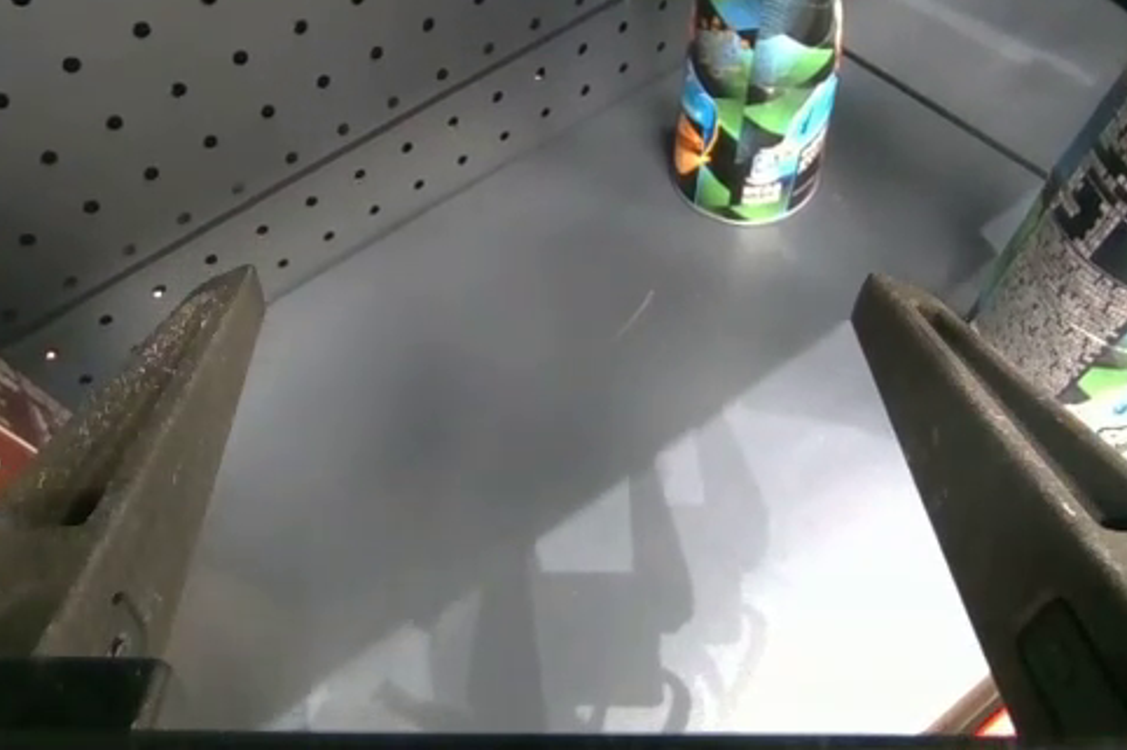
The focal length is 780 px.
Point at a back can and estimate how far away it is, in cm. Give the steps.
Position in the image: (756, 71)
Opposite edges: (688, 53), (839, 72)
Apparent size = sqrt((839 - 688)^2 + (72 - 53)^2) = 152 px
Physical size: about 5.5 cm
Distance = focal length * physical size / apparent size = 780 * 5.5 / 152 = 28.2 cm
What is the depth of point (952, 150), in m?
0.364
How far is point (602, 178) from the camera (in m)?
0.375
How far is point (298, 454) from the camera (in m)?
0.312
